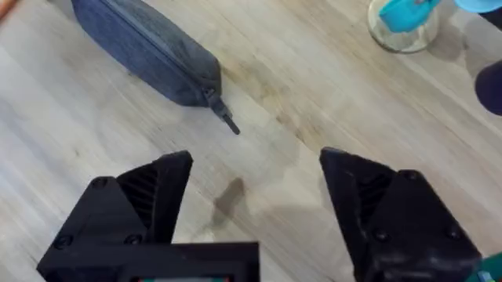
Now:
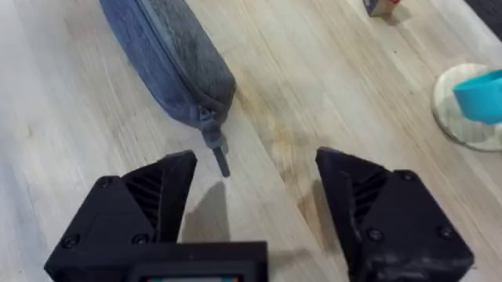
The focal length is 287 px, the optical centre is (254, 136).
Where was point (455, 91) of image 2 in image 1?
[380, 15]
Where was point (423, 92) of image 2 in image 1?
[360, 22]
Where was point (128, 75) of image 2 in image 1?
[133, 84]
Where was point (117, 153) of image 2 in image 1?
[150, 145]
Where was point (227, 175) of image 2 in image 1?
[238, 132]
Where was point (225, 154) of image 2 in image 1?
[231, 118]
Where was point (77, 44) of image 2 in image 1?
[80, 73]
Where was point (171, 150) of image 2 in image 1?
[190, 128]
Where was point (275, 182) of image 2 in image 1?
[275, 125]
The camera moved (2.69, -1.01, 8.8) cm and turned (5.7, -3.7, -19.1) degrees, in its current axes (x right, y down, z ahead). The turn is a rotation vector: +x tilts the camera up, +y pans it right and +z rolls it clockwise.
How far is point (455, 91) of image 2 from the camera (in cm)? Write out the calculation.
Same point in image 1: (380, 15)
Lens distortion: small
With the camera's turn undone = (380, 15) rotated by (-5.7, 3.7, 19.1) degrees = (427, 94)
Disparity in x = 427 − 455 = -28 px
Pixels from centre = 427 − 254 = 173 px
Depth = (focal length × move right − pixels from centre × move ahead) / disparity = (287 × 2.69 − 173 × 8.8) / (-28) = (772.03 − 1522.4) / (-28) = -750.37 / (-28) = 26.8 cm
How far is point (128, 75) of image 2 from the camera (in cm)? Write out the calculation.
Same point in image 1: (133, 84)
Lens distortion: small
With the camera's turn undone = (133, 84) rotated by (-5.7, 3.7, 19.1) degrees = (174, 81)
Disparity in x = 174 − 128 = 46 px
Pixels from centre = 174 − 254 = -80 px
Depth = (focal length × move right − pixels from centre × move ahead) / disparity = (287 × 2.69 − (-80) × 8.8) / 46 = (772.03 − (-704)) / 46 = 1476.03 / 46 = 32.1 cm
